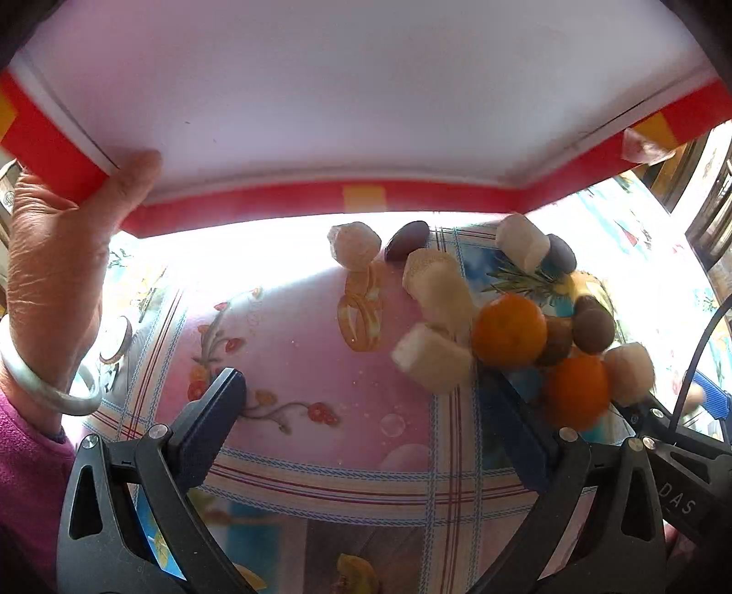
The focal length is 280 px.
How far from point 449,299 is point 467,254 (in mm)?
54

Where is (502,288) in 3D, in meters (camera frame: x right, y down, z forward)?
(0.078, -0.006, 0.143)

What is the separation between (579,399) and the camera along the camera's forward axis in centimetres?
8.0

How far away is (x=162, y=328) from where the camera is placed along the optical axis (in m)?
0.127

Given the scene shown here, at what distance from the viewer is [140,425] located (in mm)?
94

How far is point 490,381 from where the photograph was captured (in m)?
0.101

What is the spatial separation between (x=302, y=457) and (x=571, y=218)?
0.258 meters

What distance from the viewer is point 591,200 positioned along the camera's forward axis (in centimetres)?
21.0

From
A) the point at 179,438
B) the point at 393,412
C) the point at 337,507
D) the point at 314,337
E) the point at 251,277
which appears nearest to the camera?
the point at 179,438

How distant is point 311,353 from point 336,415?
0.030m

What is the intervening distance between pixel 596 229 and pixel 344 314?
0.233 meters

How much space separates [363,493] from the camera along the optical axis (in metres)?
0.088

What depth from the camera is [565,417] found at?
84mm

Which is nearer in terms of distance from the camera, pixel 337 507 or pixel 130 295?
pixel 337 507

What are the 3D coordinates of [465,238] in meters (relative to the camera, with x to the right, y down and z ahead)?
(0.064, -0.038, 0.164)

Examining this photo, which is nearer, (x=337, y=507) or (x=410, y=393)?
(x=337, y=507)

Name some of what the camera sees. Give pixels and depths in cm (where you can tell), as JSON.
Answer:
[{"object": "red-edged white box", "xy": [320, 114]}, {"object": "patterned tablecloth", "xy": [293, 347], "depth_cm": 12.3}]

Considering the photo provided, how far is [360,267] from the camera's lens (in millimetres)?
148
